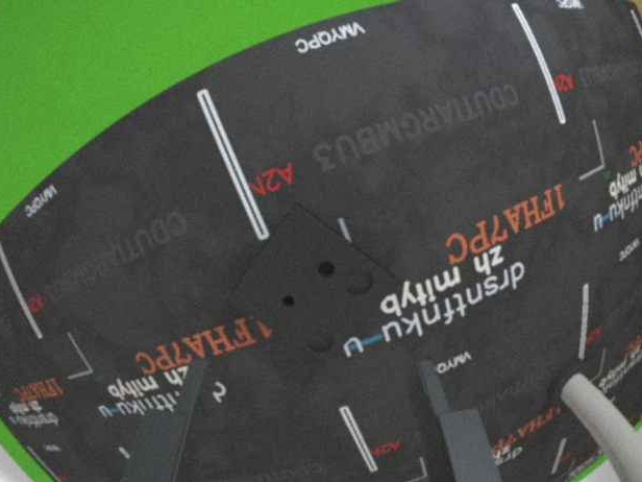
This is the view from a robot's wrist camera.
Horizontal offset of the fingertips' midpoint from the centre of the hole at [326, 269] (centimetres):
2
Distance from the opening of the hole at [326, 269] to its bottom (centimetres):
2
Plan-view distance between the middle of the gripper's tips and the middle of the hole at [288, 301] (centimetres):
3
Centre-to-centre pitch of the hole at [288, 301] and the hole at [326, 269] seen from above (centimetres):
5
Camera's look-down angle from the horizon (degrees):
78
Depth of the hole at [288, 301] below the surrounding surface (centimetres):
2
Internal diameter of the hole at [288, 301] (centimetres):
1
